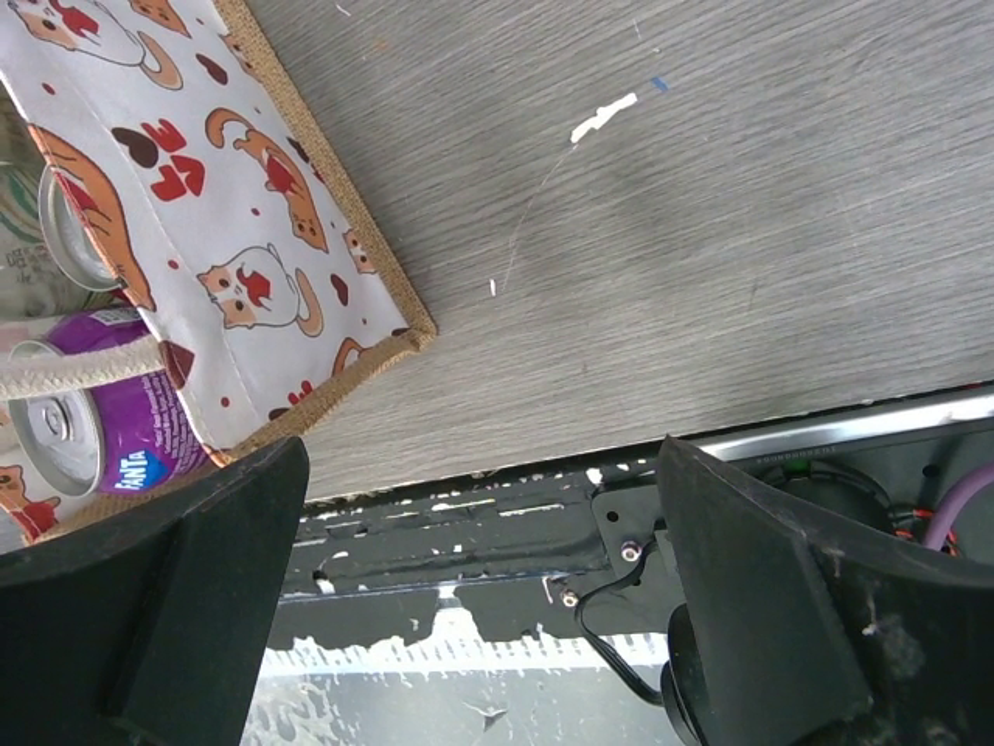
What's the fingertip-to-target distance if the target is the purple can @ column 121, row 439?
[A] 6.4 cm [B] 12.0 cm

[B]

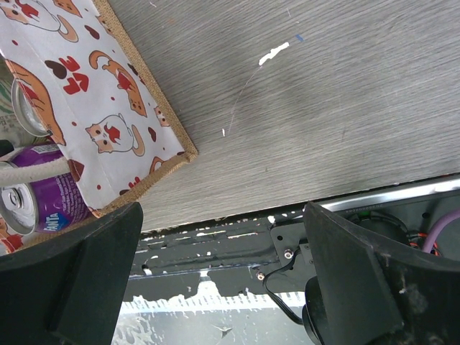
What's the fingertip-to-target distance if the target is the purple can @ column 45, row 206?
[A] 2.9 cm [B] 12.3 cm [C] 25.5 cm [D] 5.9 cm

[B]

